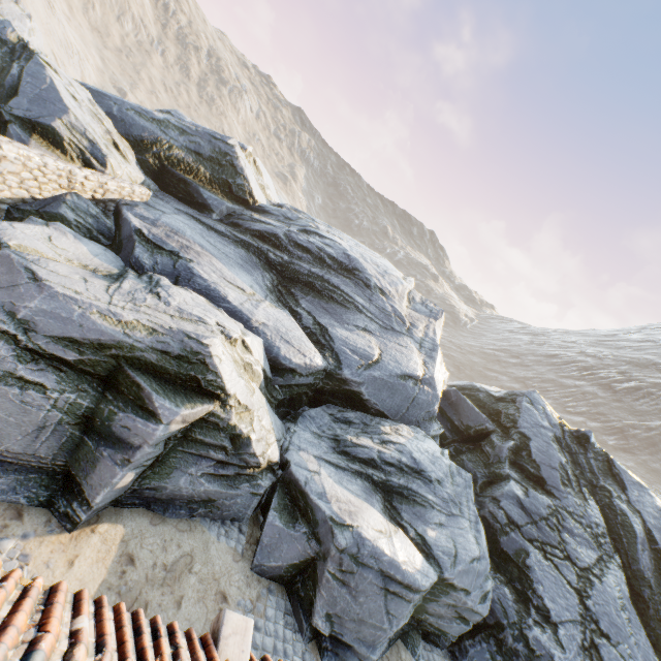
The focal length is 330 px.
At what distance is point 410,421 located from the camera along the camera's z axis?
1292 cm

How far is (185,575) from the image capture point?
6.48 metres

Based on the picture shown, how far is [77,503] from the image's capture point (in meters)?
5.87

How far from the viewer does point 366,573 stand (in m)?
7.30

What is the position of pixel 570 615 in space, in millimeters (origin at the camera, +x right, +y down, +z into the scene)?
(6914, 8192, 9516)

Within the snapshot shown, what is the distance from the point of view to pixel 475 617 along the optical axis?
8773 mm

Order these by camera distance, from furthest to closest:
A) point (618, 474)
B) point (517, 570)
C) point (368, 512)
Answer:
point (618, 474) > point (517, 570) > point (368, 512)

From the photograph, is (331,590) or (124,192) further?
(124,192)

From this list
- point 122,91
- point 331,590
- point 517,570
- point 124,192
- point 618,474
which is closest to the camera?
point 331,590

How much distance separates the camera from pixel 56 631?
91.6 inches

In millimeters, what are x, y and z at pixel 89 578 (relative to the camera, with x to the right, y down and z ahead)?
(-4005, 4125, 5488)

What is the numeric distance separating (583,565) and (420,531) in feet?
21.6

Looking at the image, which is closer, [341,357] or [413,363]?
[341,357]

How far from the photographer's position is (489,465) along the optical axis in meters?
14.2

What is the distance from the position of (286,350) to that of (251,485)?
382 centimetres

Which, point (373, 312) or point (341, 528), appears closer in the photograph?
point (341, 528)

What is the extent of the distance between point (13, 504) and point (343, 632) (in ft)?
22.5

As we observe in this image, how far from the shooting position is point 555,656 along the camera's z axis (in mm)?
8742

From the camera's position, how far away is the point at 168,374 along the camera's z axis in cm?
653

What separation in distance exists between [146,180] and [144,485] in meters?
13.0

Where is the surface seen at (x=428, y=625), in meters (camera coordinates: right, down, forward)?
(2.70, 8.15, 9.13)

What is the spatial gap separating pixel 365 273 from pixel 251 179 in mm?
8726

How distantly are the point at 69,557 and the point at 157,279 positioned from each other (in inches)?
240
